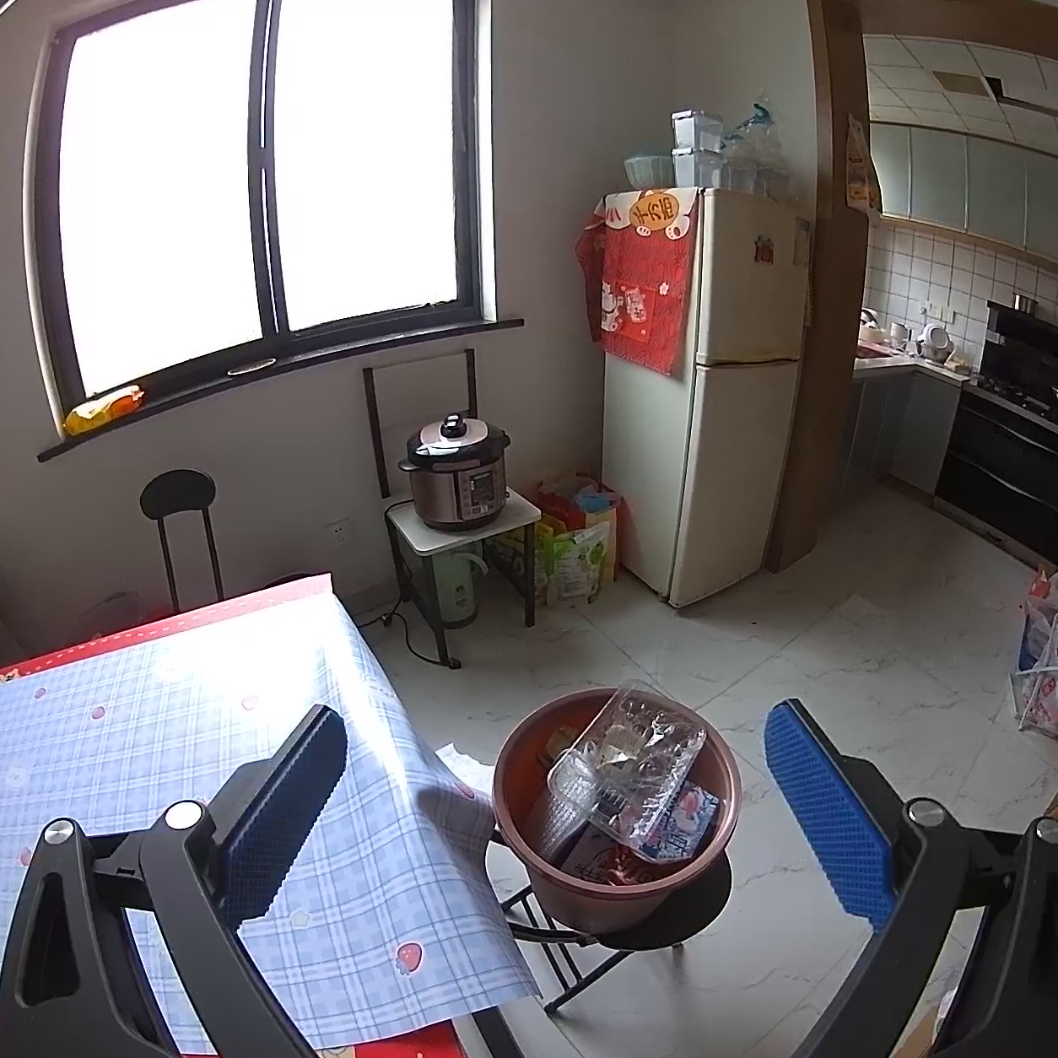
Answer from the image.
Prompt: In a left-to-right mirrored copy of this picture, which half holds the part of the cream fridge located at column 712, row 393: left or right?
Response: left

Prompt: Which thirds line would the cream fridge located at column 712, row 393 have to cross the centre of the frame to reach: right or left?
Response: left

